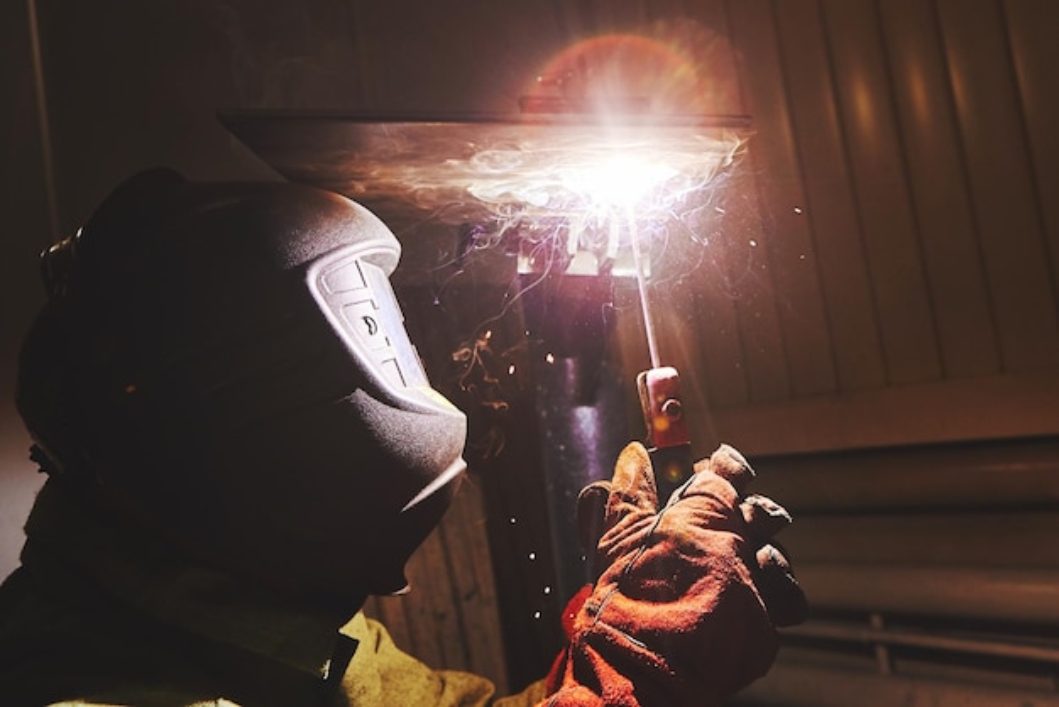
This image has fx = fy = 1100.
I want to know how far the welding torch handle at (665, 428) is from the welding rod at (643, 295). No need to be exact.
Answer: 16 cm
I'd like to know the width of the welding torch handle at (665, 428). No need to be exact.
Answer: 3 cm
